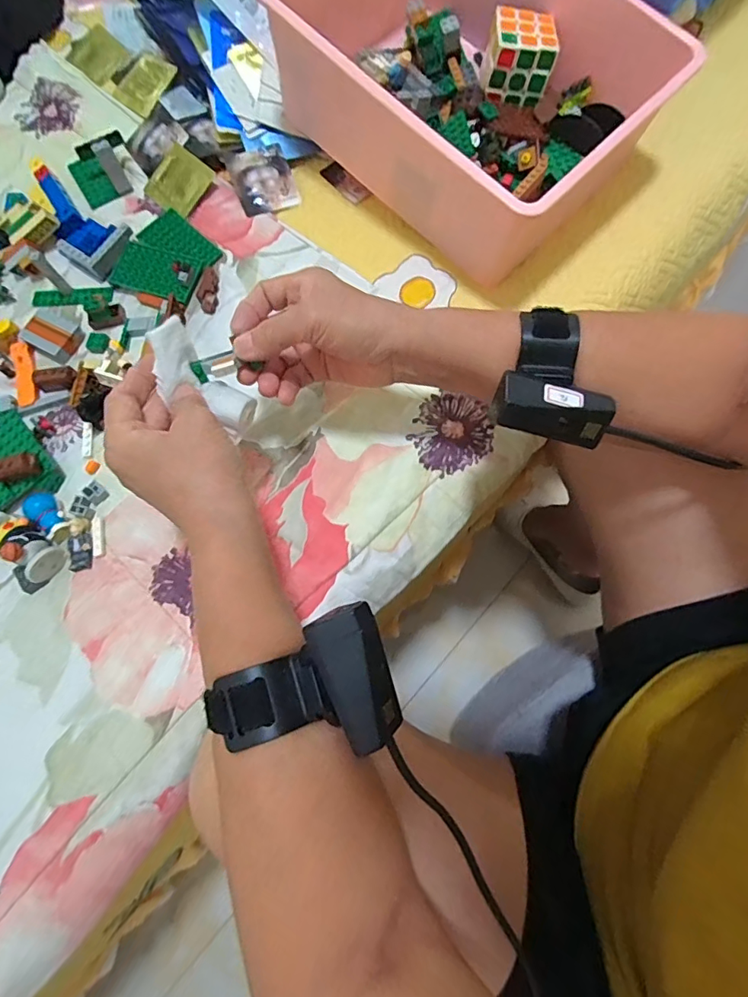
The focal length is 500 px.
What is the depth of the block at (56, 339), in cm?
47.0
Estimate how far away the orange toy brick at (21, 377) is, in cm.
46.1
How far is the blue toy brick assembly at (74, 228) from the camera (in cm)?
49.7
